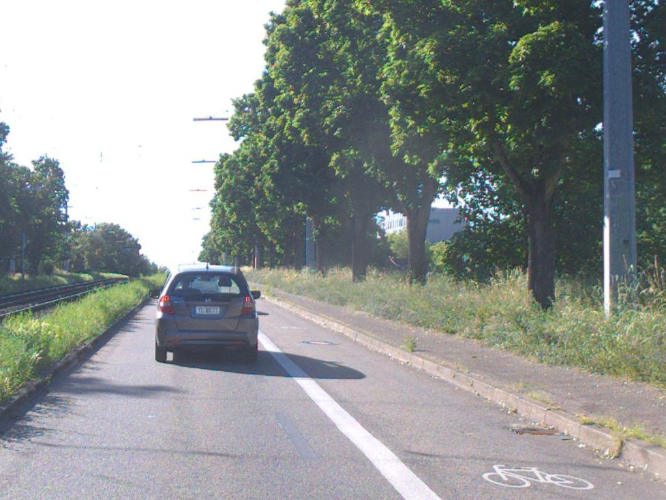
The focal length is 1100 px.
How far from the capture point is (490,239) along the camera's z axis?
4131 cm

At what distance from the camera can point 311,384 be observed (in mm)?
14265

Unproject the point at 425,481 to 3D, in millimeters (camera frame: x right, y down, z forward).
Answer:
(647, 1572, 7923)

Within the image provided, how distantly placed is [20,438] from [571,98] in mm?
14320

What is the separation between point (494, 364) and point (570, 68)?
5.47 meters

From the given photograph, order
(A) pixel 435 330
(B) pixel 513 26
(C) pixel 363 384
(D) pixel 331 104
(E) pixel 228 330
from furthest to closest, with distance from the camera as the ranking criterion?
(D) pixel 331 104 > (A) pixel 435 330 > (B) pixel 513 26 > (E) pixel 228 330 > (C) pixel 363 384

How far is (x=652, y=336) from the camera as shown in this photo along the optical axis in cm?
1368

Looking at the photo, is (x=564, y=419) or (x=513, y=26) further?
(x=513, y=26)

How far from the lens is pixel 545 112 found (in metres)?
22.5

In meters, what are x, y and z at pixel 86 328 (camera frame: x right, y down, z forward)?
(-4.74, 1.45, 20.85)

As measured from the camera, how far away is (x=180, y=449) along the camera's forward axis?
29.3 feet

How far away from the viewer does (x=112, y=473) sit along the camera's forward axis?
26.0ft

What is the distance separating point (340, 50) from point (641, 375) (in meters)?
24.8

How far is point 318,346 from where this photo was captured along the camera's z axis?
21192 millimetres

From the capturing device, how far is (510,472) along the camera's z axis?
8.58m

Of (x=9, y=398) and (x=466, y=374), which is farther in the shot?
(x=466, y=374)

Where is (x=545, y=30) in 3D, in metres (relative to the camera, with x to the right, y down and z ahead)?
(3.59, -3.57, 19.31)

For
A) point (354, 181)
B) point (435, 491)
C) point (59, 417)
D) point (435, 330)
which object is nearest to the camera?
point (435, 491)

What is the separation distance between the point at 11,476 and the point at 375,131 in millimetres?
23441

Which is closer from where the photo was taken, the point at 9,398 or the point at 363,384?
the point at 9,398

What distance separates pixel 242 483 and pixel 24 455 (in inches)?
81.0

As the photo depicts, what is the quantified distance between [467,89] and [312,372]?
24.6 ft

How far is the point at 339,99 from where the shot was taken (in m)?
33.0
